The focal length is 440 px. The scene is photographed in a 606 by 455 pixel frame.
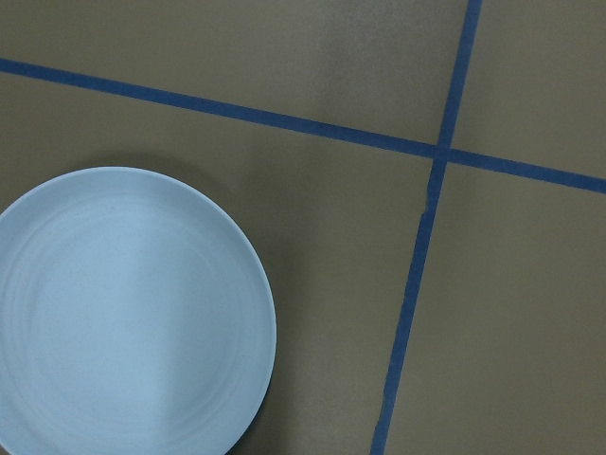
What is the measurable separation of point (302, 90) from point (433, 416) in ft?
0.85

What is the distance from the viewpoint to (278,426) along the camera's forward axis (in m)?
0.33

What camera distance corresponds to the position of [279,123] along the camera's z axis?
32.3 cm

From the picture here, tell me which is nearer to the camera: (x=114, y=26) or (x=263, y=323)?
(x=263, y=323)

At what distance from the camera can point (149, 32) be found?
32.7 cm

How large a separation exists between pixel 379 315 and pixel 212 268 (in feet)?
0.42

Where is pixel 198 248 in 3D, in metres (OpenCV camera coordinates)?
(-0.077, 0.017, 0.319)

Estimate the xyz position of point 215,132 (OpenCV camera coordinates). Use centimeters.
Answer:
(-6.6, -7.0, 32.6)

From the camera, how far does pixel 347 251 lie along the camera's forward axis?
32.3 centimetres

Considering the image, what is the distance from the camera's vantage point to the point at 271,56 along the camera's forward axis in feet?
1.06

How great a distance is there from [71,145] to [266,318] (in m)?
0.20

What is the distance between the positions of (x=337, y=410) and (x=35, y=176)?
0.29 m

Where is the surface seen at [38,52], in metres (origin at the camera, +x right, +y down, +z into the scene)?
(-0.201, -0.131, 0.330)

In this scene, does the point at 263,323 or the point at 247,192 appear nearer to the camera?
the point at 263,323

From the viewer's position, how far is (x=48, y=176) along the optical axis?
33.5 centimetres

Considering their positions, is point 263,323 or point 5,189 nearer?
point 263,323

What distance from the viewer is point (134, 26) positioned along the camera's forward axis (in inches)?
12.88

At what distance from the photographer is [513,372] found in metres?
0.32

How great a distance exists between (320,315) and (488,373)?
0.13m

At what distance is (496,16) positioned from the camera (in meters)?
0.32

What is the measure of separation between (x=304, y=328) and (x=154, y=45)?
23.9cm
